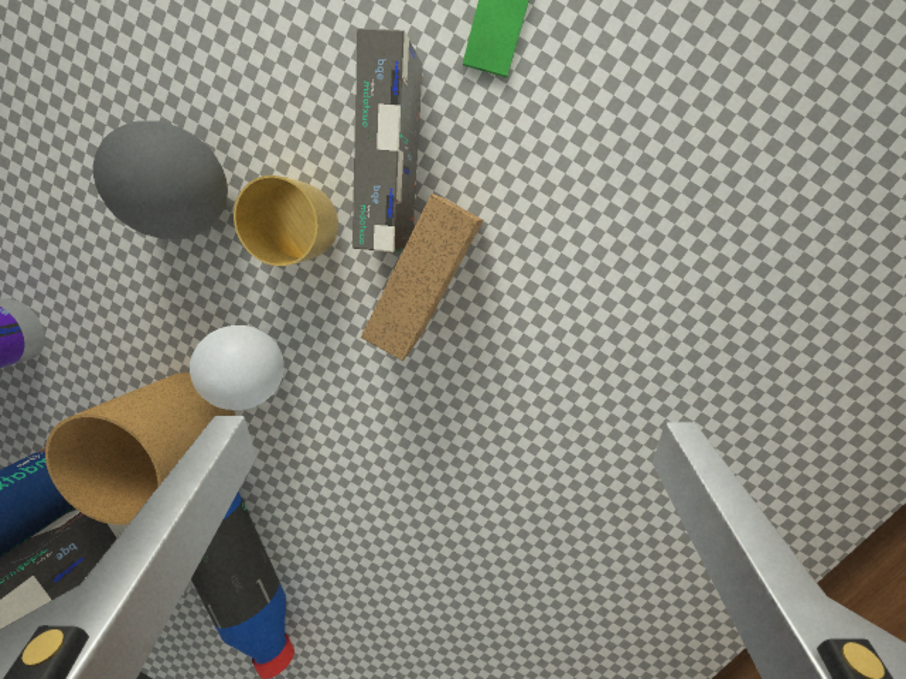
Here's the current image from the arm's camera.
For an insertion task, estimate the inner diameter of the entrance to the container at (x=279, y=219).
about 5 cm
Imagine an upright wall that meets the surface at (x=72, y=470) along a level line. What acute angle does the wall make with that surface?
about 2°
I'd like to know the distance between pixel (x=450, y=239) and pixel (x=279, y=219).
about 13 cm
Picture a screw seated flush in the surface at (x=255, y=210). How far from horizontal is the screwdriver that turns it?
about 2°
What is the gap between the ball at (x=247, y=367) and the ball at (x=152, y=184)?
about 6 cm
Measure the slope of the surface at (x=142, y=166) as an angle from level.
about 24°
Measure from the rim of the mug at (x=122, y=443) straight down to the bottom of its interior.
about 8 cm
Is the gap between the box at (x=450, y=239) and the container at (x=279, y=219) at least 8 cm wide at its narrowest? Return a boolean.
false
